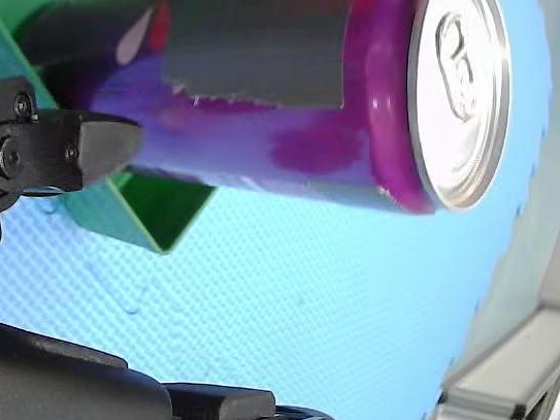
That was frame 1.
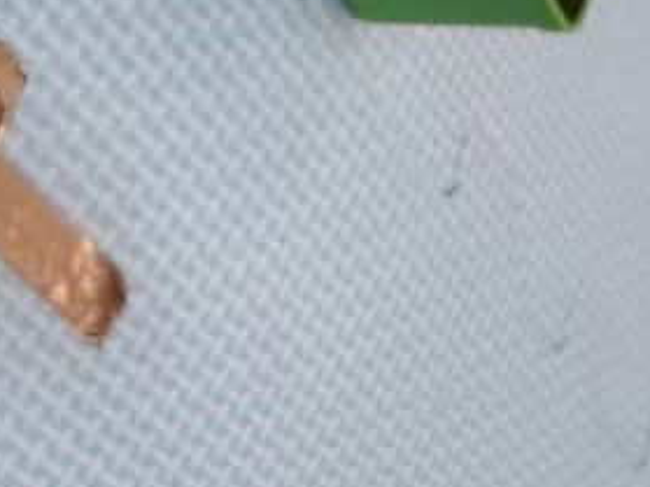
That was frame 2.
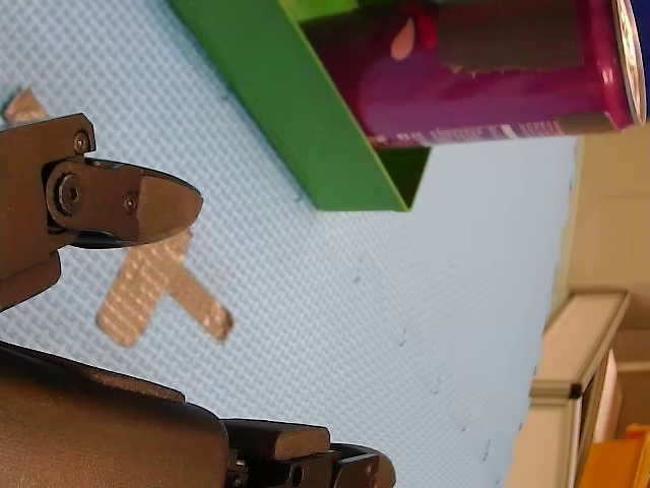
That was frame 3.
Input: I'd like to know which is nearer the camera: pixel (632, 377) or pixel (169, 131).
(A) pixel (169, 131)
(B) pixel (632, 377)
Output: A
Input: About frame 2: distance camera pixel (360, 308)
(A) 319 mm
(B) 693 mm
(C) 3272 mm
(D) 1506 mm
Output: A
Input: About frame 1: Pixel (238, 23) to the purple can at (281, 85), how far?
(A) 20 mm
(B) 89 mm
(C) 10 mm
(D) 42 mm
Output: A
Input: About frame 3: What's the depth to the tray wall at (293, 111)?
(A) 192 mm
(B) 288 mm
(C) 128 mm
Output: B
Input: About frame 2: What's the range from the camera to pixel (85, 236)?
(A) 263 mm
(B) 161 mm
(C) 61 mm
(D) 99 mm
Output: A
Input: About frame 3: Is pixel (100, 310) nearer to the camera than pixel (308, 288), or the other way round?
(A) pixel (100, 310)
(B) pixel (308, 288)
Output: A
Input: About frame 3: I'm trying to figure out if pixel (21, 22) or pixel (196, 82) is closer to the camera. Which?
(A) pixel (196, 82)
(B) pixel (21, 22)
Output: B
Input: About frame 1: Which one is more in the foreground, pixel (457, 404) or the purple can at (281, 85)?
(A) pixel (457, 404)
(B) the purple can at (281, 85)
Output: B
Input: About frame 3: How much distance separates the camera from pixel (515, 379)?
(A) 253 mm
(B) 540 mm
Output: B
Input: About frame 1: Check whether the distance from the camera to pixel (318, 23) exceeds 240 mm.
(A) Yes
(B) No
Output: B
